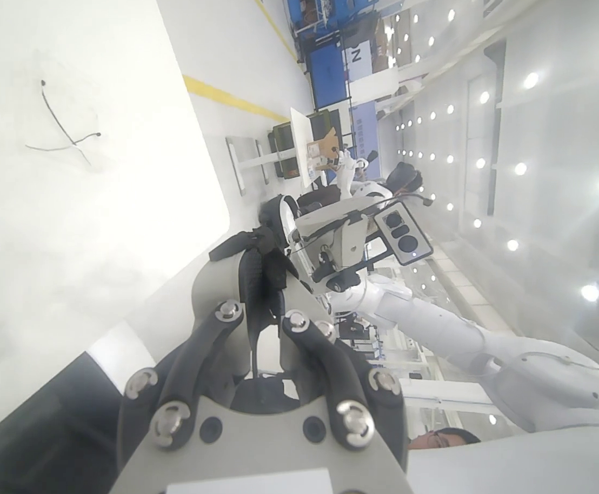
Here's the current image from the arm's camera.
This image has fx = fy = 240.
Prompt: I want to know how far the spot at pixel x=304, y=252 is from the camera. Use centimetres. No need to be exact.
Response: 22

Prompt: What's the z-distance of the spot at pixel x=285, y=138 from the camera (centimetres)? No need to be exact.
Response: 296

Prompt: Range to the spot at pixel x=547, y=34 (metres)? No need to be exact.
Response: 4.32

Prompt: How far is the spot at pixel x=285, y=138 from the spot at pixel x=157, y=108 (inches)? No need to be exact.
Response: 107

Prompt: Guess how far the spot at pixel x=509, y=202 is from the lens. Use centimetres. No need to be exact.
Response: 504

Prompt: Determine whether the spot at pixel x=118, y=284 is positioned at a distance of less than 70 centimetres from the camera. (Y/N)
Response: Y.

